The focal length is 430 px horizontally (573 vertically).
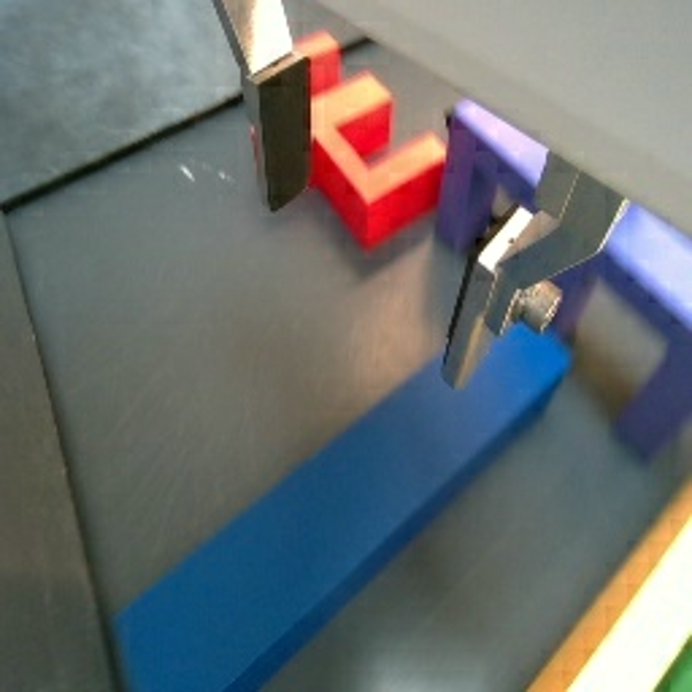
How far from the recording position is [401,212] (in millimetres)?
277

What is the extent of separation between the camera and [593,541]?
19.1 cm

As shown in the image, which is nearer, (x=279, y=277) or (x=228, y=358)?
(x=228, y=358)

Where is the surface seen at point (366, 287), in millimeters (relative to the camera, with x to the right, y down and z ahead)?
(18, -28, 262)

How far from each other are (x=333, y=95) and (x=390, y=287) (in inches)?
4.83

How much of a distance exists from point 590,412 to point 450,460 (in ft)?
0.333

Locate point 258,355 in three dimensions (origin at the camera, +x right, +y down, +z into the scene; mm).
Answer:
(-45, 3, 240)

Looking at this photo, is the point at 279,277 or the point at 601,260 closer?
the point at 601,260

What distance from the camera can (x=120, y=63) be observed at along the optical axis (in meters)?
0.317

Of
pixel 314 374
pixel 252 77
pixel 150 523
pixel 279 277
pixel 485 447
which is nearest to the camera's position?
pixel 252 77

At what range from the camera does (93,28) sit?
309mm

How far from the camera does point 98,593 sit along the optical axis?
0.602 feet

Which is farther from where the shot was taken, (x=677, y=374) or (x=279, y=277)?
(x=279, y=277)

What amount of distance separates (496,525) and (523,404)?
0.046 metres

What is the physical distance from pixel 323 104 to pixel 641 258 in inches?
8.36

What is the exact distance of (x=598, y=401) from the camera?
8.80 inches

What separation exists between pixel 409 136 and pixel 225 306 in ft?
0.595

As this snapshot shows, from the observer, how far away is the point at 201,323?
25.1 centimetres

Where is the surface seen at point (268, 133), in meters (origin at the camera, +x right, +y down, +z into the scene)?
(-0.023, -0.054, 0.140)

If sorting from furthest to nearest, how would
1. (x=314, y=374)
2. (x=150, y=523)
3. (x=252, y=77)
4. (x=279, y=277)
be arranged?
(x=279, y=277) → (x=314, y=374) → (x=150, y=523) → (x=252, y=77)

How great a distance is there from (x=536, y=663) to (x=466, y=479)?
0.197 ft

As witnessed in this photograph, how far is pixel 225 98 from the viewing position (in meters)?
0.349

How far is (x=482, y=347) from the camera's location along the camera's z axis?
13.3 cm
